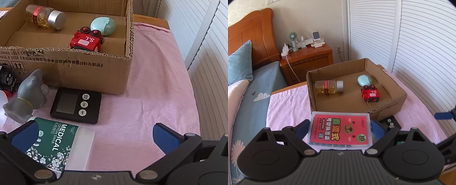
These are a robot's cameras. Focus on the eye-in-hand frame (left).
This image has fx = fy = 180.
**Question:** distance camera the green cotton swab pack @ (55, 144)
**Answer:** Somewhere near 6.9 inches.

**Question:** What is the distance between the camera and the pink cloth @ (155, 85)?
**Answer:** Depth: 11.7 inches.

**Question:** How far is the point at (157, 77) from where the picture was taken?
**Answer:** It's roughly 12.2 inches from the lens.

**Question:** The point at (61, 140) is how far from the camera?
**Answer:** About 7.1 inches from the camera.

**Question:** Which one is less deep in the scene, the point at (105, 84) or the point at (13, 148)?
**Answer:** That would be the point at (13, 148).

**Question:** At what distance from the camera does the point at (40, 70) appear?
**Answer:** 8.9 inches, roughly.

**Question:** Can you measure the green cotton swab pack @ (55, 144) to the pink cloth @ (155, 85)?
**Answer:** My estimate is 7.6 inches.

